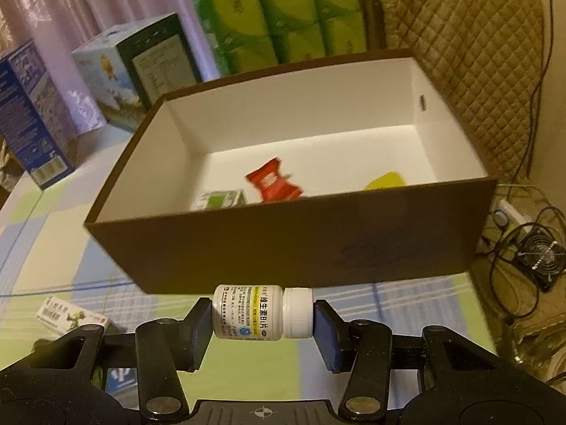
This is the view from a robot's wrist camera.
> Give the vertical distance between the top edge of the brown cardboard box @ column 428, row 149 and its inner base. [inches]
5
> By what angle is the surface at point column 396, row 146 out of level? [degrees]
2
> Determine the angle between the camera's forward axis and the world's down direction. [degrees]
45
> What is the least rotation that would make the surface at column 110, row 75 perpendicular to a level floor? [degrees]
1
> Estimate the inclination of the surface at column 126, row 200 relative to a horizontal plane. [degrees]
88
